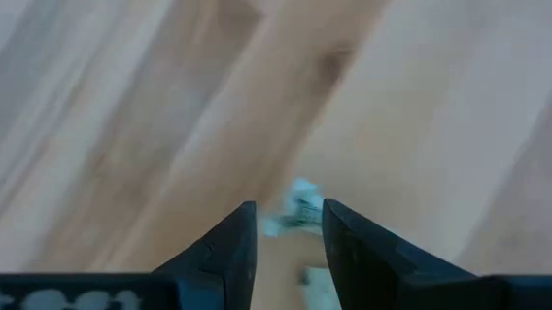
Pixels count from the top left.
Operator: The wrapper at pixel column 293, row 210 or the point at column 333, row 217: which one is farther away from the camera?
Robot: wrapper at pixel column 293, row 210
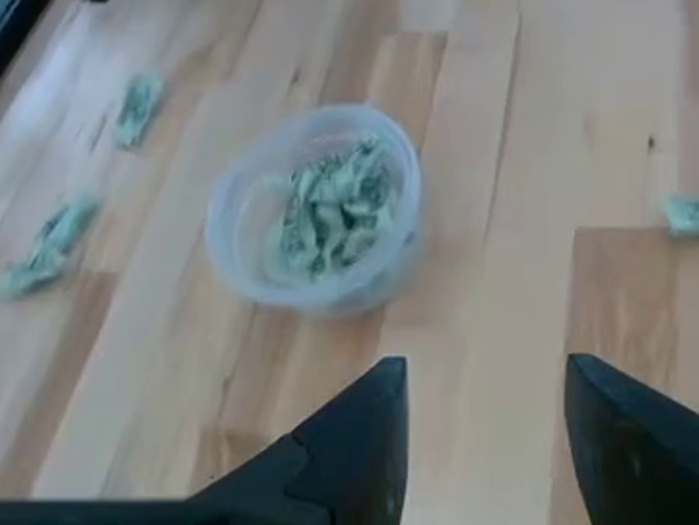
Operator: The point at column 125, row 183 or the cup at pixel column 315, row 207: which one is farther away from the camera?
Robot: point at column 125, row 183
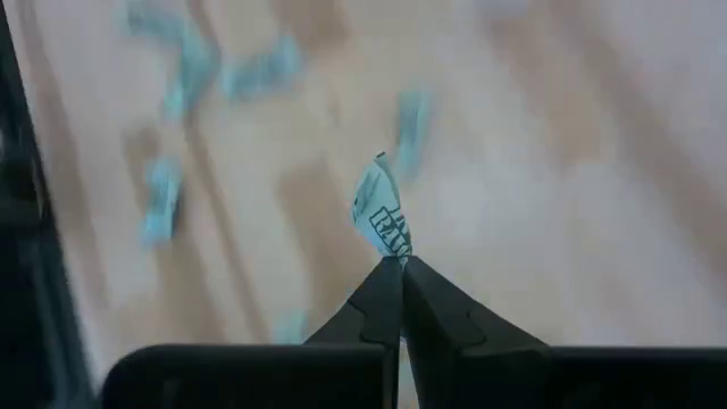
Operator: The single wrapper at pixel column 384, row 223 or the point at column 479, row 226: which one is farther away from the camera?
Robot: point at column 479, row 226
